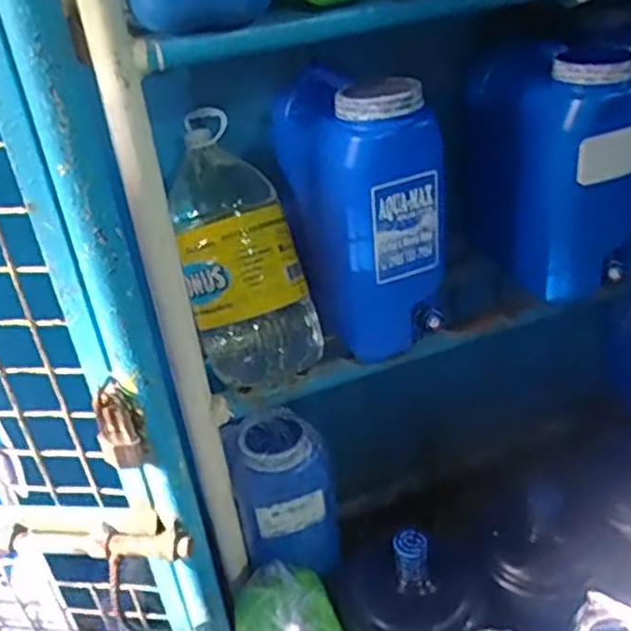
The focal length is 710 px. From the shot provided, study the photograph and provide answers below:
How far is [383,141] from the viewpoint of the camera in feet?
3.144

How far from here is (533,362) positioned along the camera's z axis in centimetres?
162.7

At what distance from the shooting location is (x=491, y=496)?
1849 mm

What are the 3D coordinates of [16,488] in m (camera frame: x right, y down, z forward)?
(-0.328, 0.190, 0.771)

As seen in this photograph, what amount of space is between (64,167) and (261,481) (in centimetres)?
80.1

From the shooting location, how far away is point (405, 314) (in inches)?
45.08

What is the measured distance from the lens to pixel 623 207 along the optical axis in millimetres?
1239

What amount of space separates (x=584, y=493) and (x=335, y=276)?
3.195 feet

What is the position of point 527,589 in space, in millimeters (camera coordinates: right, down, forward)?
(384, 495, 1278)

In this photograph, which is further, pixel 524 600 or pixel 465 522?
pixel 465 522

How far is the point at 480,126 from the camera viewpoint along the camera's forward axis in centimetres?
118.8

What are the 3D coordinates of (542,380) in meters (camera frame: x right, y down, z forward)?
(0.528, 0.152, 1.647)

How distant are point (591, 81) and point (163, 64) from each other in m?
0.629

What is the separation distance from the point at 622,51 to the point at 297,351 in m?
0.672

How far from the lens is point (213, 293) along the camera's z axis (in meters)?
1.118

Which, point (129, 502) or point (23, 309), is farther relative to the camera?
point (129, 502)

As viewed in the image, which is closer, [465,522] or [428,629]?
[428,629]

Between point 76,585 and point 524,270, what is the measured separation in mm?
873

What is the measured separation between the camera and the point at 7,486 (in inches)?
30.39

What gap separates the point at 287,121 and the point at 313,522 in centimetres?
70.3

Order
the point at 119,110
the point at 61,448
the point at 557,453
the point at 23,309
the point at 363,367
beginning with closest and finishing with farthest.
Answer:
the point at 23,309, the point at 61,448, the point at 119,110, the point at 363,367, the point at 557,453

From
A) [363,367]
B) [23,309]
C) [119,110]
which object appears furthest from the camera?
[363,367]

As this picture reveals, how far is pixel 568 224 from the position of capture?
3.907ft
